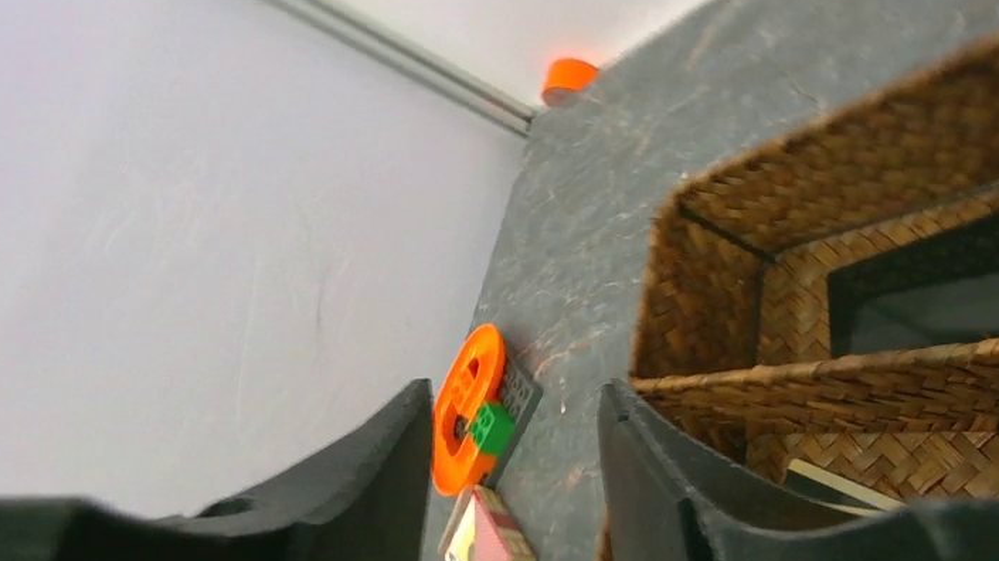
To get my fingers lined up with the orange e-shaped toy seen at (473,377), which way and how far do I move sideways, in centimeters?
left 4.2 cm

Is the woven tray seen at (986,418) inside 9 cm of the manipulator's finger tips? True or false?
false

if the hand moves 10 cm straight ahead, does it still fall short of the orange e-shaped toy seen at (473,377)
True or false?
true

